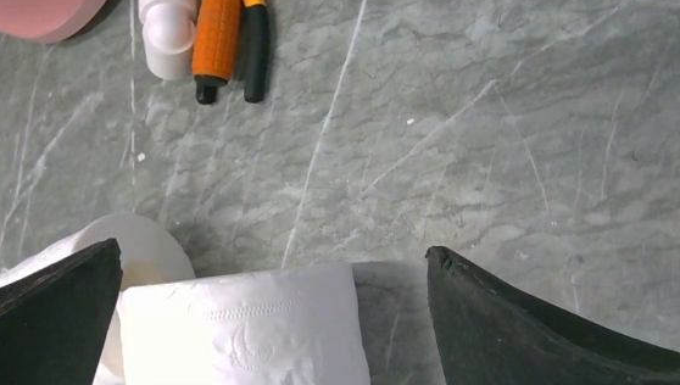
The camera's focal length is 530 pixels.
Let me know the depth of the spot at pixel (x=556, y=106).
The camera sees the spot at pixel (x=556, y=106) at a depth of 260mm.
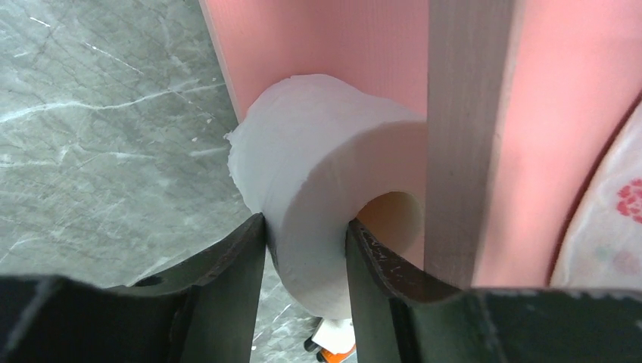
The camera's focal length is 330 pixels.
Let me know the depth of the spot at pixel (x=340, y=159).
The camera sees the spot at pixel (x=340, y=159) at a depth of 120mm.
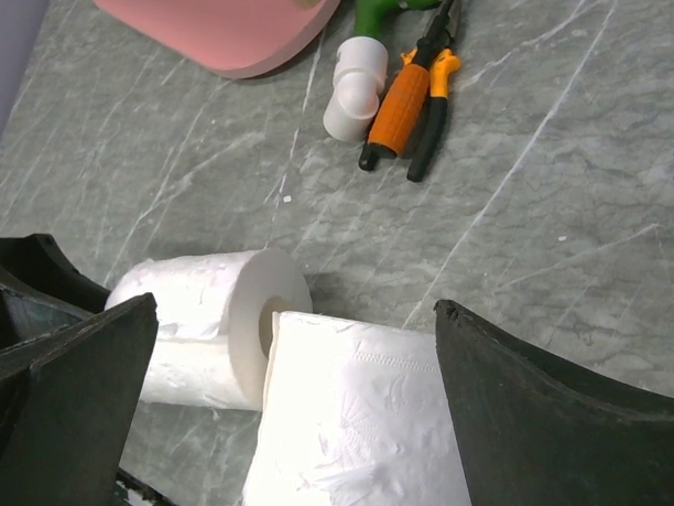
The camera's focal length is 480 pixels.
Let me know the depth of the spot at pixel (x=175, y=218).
The camera sees the spot at pixel (x=175, y=218) at a depth of 442mm.
